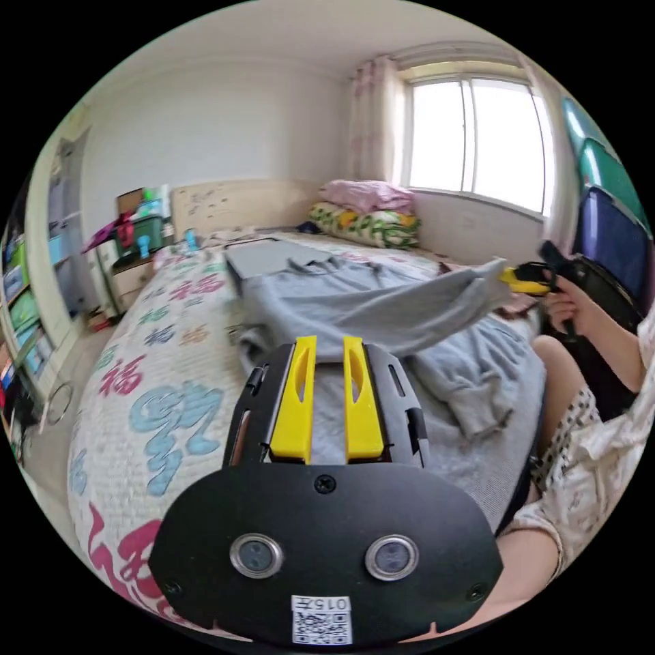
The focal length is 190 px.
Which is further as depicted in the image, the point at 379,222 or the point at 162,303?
the point at 379,222

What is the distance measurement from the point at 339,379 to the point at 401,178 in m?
2.54

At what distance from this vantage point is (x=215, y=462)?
0.18m

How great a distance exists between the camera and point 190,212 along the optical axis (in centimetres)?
147.2

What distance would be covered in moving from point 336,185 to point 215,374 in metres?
2.09

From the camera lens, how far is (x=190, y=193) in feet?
4.53

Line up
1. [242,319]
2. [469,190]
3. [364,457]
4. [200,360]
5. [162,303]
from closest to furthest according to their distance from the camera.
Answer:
[364,457] → [200,360] → [242,319] → [162,303] → [469,190]

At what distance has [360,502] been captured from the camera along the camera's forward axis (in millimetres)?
40

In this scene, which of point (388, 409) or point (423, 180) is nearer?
point (388, 409)

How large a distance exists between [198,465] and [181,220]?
234.6cm

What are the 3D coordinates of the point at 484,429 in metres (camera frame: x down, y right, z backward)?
(0.133, 0.217, -0.196)

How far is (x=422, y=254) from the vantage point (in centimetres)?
154.0

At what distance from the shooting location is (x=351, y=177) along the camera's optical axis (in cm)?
195.7

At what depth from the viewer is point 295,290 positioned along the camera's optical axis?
22.10 inches

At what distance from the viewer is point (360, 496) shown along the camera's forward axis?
42mm

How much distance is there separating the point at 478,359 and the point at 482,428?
0.17 m

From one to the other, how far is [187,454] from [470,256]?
2.03 meters

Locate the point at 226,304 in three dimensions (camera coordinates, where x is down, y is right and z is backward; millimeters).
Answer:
(-86, -297, -508)

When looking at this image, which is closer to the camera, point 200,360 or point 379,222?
point 200,360

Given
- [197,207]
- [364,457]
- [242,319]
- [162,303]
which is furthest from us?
[197,207]

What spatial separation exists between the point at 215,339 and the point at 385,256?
112.4 centimetres

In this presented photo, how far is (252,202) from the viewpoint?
5.940 ft

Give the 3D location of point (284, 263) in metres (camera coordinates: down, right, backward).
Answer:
(-0.317, -0.203, -0.816)
